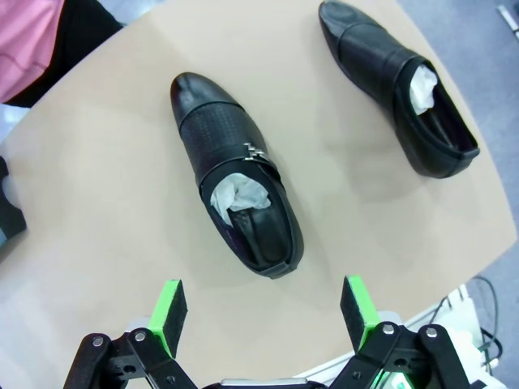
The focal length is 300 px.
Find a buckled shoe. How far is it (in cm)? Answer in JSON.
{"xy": [220, 134], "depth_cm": 30.3}
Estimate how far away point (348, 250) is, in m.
0.36
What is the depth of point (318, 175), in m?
0.36
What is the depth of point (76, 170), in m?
0.40
